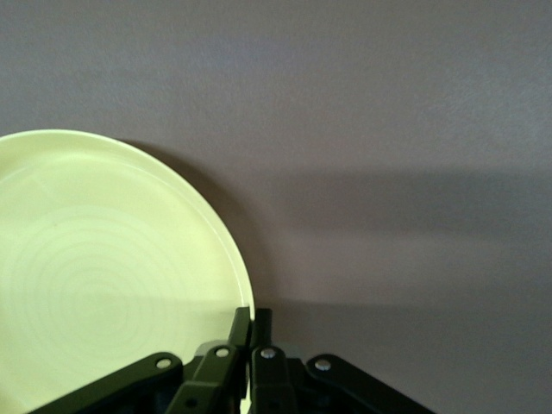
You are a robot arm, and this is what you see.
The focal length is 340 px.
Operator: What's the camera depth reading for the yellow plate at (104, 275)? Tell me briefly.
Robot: It's about 17 centimeters away.
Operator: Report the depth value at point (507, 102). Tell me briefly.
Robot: 15 centimeters.
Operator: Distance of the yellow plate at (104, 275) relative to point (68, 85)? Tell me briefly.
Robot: Roughly 9 centimeters in a straight line.
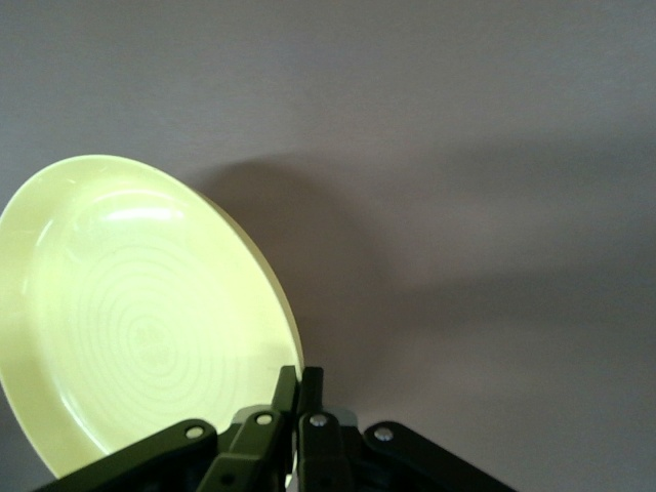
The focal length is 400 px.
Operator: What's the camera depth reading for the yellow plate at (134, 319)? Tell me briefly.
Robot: It's about 19 centimeters away.
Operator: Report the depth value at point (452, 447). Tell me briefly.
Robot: 29 centimeters.
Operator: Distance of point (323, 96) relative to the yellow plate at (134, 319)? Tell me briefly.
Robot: Roughly 16 centimeters in a straight line.
